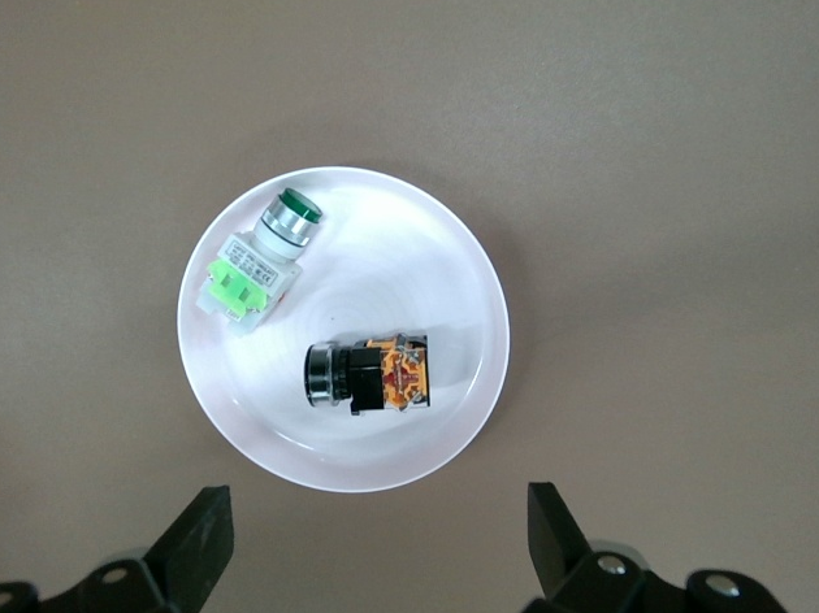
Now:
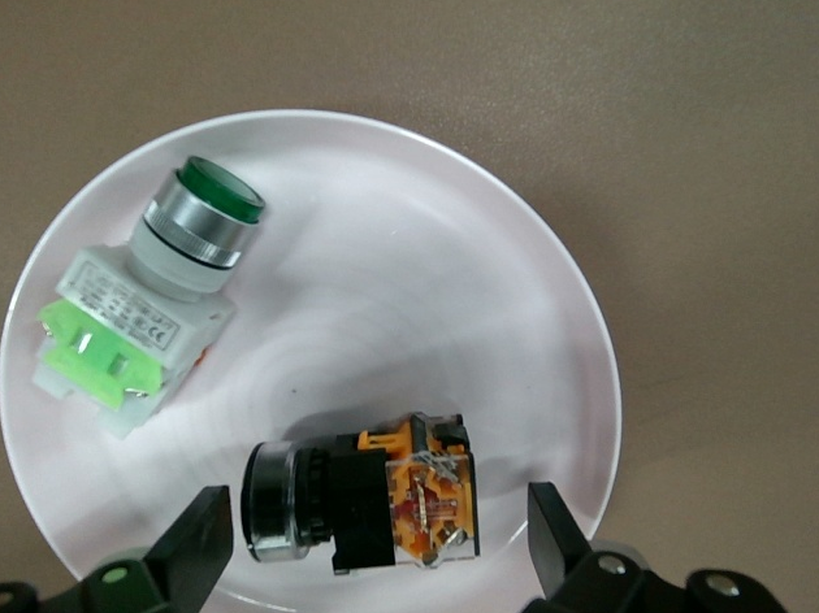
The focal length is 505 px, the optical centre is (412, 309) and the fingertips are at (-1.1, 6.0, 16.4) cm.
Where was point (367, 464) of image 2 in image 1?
[371, 353]
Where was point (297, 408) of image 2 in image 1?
[333, 328]
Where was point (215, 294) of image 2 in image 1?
[294, 260]
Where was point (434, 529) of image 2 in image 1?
[406, 390]
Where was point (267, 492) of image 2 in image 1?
[317, 368]
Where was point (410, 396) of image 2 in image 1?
[398, 323]
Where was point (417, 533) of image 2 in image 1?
[396, 392]
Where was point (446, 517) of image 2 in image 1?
[412, 384]
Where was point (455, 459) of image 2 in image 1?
[417, 350]
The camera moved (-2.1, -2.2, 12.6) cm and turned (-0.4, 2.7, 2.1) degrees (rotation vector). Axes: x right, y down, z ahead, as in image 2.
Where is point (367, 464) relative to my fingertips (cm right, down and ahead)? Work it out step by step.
Same point in image 1: (371, 353)
Lens distortion: small
With the camera's turn undone = (371, 353) rotated by (0.4, -2.7, -2.1) degrees = (349, 352)
Shift in y = 352 − 464 = -112 px
Pixels from centre = 352 − 309 = 43 px
Depth = (focal length × move down − pixels from centre × move ahead) ÷ shift = (505 × (-2.2) − 43 × 12.6) ÷ (-112) = (-1111 − 541.8) ÷ (-112) = -1652.8 ÷ (-112) = 14.8 cm
Right of the camera = (x − centre x) × depth ÷ focal length = (367 − 412) × 14.8 ÷ 505 = -1.3 cm
Down from the camera = (y − centre y) × depth ÷ focal length = (464 − 309) × 14.8 ÷ 505 = 4.5 cm
Offset = (right, down, depth) − fingertips = (-1.3, 4.5, 14.8) − (-1.1, 6.0, 16.4) = (-0.2, -1.5, -1.6) cm
Between the fingers? maybe
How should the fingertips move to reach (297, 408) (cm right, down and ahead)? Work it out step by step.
Same point in image 1: (333, 328)
Lens distortion: small
With the camera's turn undone = (333, 328) rotated by (0.4, -2.7, -2.1) degrees = (309, 328)
Shift in y = 328 − 408 = -80 px
Pixels from centre = 328 − 309 = 19 px
Depth = (focal length × move down − pixels from centre × move ahead) ÷ shift = (505 × (-2.2) − 19 × 12.6) ÷ (-80) = (-1111 − 239.4) ÷ (-80) = -1350.4 ÷ (-80) = 16.9 cm
Right of the camera = (x − centre x) × depth ÷ focal length = (297 − 412) × 16.9 ÷ 505 = -3.8 cm
Down from the camera = (y − centre y) × depth ÷ focal length = (408 − 309) × 16.9 ÷ 505 = 3.3 cm
Offset = (right, down, depth) − fingertips = (-3.8, 3.3, 16.9) − (-1.1, 6.0, 16.4) = (-2.7, -2.7, 0.5) cm
Between the fingers? no
